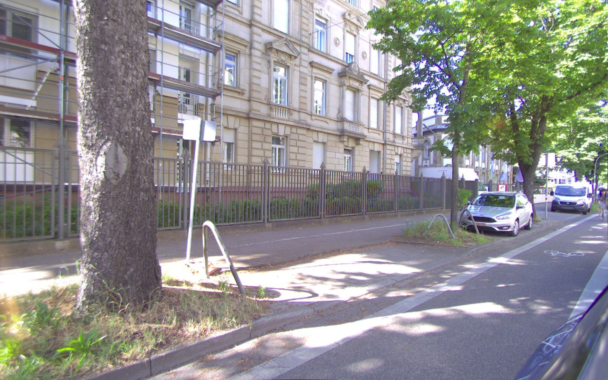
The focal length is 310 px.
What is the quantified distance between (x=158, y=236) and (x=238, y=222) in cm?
231

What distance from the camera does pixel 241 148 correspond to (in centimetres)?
1591

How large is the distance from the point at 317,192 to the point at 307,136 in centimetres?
715

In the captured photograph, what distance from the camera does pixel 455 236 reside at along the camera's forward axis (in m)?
8.82

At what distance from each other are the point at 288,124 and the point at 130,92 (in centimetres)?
1489

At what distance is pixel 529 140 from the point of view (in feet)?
47.9

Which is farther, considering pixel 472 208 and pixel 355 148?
pixel 355 148

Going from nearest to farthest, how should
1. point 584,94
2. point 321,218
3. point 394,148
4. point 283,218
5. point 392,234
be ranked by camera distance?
point 392,234
point 283,218
point 321,218
point 584,94
point 394,148

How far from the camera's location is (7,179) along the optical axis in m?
5.83

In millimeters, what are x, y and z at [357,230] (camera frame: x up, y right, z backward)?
(-1355, 1837, -10128)

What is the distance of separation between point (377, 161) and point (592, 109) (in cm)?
1959

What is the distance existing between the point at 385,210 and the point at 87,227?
43.6ft

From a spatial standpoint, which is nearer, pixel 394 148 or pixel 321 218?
pixel 321 218

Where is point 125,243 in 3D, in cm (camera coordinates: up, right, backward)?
(-122, -390, -702)

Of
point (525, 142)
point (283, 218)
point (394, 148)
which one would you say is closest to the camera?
point (283, 218)

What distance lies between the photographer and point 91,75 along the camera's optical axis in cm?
293

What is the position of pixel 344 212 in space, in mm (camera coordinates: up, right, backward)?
(-1065, 1858, -13060)

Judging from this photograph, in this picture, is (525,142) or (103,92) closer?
(103,92)

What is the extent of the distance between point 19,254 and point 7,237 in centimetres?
66

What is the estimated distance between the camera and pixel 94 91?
293 centimetres

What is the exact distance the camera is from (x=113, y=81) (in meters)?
2.98

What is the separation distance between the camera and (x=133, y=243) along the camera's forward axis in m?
7.03

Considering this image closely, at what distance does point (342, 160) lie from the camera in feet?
69.4
